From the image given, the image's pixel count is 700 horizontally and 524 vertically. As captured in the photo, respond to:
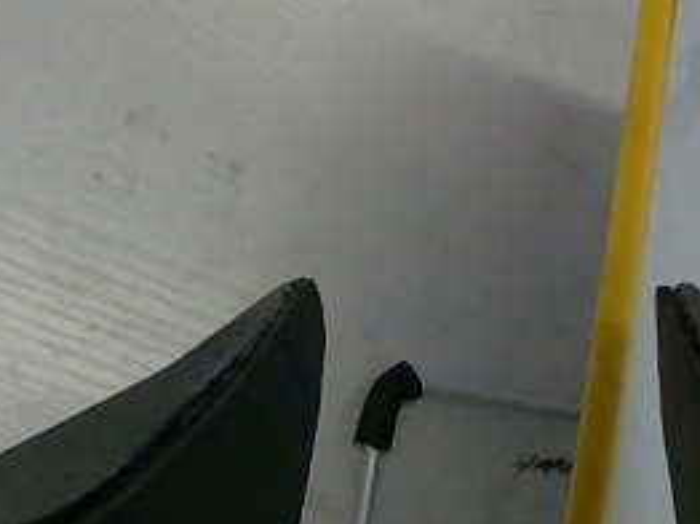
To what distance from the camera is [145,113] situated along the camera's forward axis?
30.3 cm

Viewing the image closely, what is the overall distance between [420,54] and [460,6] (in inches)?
0.92

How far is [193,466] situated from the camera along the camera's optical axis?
0.10m

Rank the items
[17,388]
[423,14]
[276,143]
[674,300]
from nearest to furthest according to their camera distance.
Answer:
[674,300] → [17,388] → [276,143] → [423,14]

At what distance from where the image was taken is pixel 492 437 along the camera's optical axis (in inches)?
12.62

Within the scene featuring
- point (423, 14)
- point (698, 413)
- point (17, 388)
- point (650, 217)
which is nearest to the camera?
point (698, 413)

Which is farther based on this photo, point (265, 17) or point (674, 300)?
point (265, 17)

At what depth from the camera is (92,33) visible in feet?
0.99

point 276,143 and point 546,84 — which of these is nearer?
point 276,143

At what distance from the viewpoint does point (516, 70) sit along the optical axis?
0.34m

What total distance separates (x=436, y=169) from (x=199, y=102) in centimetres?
7.4

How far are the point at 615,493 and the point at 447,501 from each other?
161mm

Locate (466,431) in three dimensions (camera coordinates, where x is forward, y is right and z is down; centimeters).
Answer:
(31.8, 3.5, 5.0)

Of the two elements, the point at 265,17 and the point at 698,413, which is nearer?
the point at 698,413

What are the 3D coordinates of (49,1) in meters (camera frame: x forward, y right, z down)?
(0.299, -0.081, -0.072)

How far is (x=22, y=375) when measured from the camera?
284 millimetres

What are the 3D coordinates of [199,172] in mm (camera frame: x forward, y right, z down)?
(305, -41, -26)

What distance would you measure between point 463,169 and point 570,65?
57 mm

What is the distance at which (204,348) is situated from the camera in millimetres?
119

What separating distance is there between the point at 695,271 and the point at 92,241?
6.52 inches

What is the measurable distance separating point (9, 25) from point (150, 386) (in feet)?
0.70

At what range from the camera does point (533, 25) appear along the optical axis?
34.7 centimetres

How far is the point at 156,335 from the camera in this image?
295 mm
